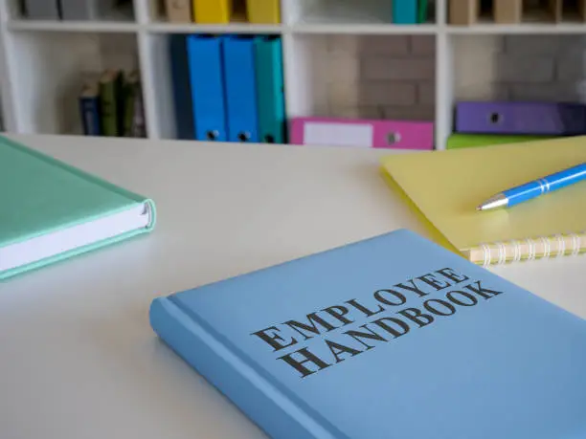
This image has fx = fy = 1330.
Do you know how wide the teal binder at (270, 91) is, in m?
0.06 meters.
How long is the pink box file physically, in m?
0.30 meters.
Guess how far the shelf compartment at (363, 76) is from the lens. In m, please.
3.08 meters.
